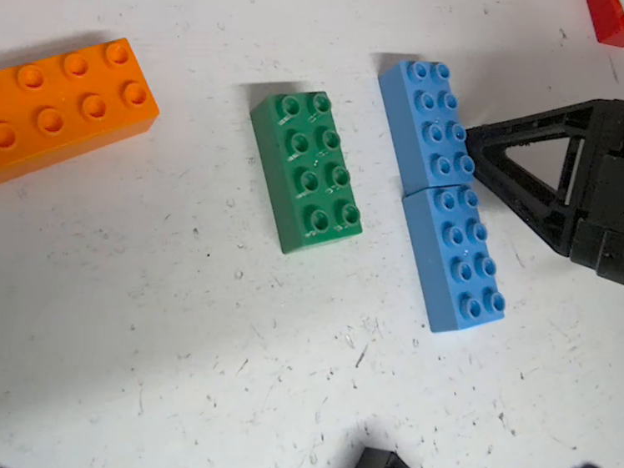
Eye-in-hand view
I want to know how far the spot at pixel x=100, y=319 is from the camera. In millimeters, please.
About 206 mm.

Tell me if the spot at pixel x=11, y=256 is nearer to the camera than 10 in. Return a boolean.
True

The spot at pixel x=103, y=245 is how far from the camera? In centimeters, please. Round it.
I'd say 21 cm.

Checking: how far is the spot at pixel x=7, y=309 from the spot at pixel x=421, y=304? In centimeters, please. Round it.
It comes to 18 cm.

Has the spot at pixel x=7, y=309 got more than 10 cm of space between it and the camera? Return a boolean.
True

